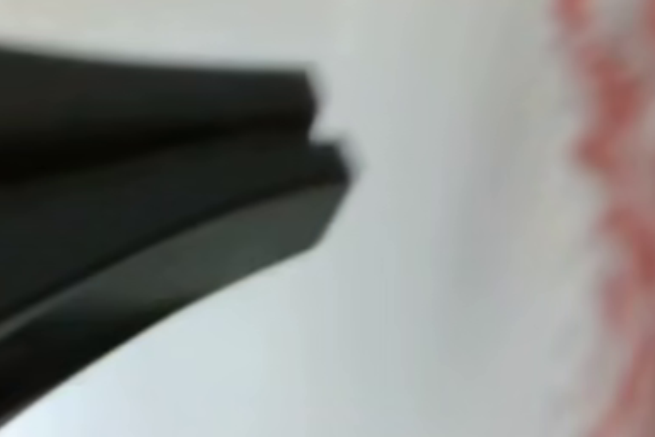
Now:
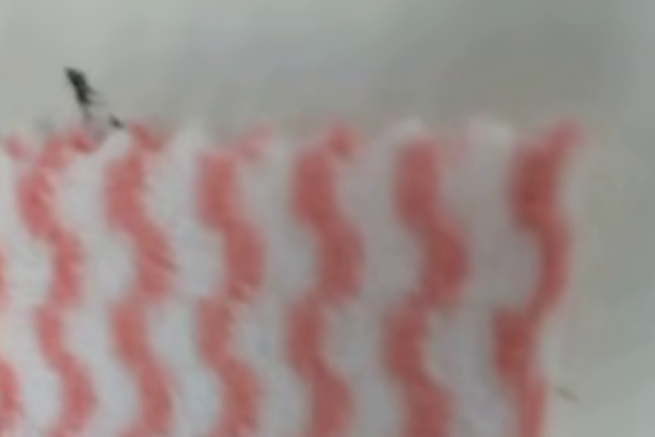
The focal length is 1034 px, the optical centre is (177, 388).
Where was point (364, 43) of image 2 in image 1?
out of view
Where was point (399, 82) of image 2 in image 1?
out of view
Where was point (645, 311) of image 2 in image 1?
out of view
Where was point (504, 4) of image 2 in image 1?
out of view
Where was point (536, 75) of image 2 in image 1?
out of view
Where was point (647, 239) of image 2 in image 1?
out of view
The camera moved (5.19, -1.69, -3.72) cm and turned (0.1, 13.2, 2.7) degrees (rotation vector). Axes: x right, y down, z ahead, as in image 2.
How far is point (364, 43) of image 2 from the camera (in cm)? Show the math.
Match in image 1: out of view, so can't triangulate
Depth ≈ 15.6 cm
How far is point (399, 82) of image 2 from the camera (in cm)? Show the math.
Match in image 1: out of view, so can't triangulate
Depth ≈ 15.5 cm
